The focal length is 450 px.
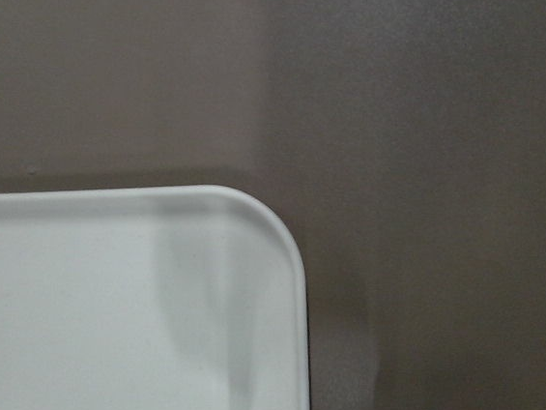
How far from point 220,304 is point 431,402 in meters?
0.08

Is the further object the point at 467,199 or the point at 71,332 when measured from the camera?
the point at 71,332

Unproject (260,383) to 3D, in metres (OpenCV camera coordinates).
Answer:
(-0.005, 0.068, 0.171)

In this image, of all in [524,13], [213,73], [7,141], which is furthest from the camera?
[7,141]

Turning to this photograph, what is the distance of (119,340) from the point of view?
182 mm

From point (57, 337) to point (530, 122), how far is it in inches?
7.78

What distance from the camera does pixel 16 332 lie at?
193mm

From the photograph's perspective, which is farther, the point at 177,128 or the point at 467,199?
the point at 177,128

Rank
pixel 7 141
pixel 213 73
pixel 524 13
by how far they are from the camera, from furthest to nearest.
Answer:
1. pixel 7 141
2. pixel 213 73
3. pixel 524 13

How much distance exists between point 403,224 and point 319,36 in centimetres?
7.4

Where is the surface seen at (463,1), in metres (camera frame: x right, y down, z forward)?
(0.064, -0.068, 0.149)

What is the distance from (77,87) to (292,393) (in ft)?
0.49

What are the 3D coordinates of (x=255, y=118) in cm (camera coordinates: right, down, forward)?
(-0.7, -3.3, 16.9)

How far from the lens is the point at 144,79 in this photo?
0.18 metres

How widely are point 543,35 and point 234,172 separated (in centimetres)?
11.4

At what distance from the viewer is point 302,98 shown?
164 millimetres

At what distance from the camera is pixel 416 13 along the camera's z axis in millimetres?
153

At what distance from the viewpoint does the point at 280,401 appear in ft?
0.55

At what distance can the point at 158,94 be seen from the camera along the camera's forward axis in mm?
178

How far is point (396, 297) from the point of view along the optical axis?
0.16 m

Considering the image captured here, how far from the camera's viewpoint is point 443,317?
0.16m

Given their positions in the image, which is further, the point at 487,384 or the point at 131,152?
the point at 131,152

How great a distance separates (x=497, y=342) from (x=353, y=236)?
0.194ft
